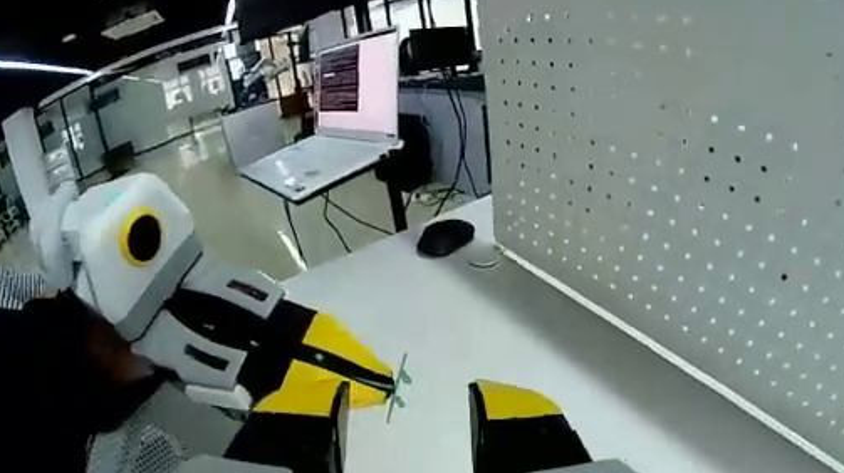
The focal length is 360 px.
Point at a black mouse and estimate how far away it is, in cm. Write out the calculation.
Location: (443, 239)
Opposite edges: (420, 239), (472, 239)
Apparent size = 472 - 420 = 52 px
True size ≈ 8.4 cm
Distance from the camera = focal length * true size / apparent size = 360 * 8.4 / 52 = 58.2 cm
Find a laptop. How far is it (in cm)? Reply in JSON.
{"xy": [354, 135], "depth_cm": 80.4}
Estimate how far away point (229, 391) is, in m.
0.131
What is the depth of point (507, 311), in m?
0.419
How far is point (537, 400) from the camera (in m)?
0.084
